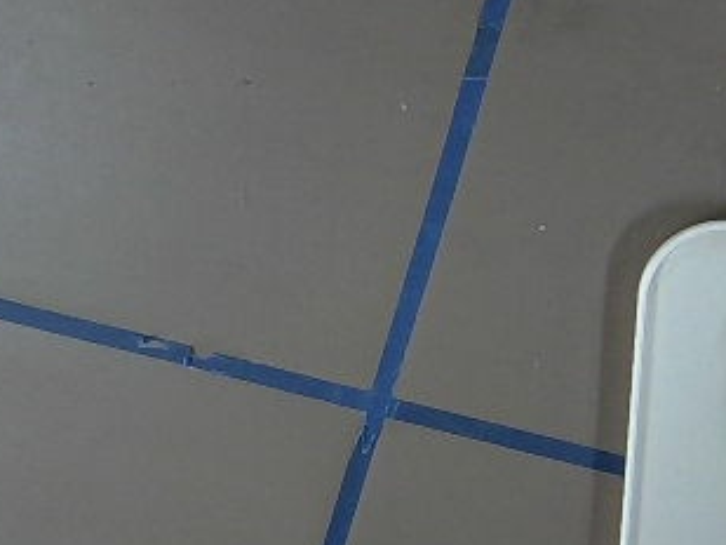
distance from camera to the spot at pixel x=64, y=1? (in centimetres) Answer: 44.9 cm.
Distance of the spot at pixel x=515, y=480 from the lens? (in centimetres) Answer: 51.2 cm.
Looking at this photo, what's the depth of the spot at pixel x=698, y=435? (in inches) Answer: 19.8 in.
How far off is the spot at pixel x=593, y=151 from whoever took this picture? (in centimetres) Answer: 46.7 cm.
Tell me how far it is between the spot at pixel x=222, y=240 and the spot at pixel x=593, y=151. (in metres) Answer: 0.165 m.
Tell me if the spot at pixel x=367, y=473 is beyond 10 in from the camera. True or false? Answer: True.
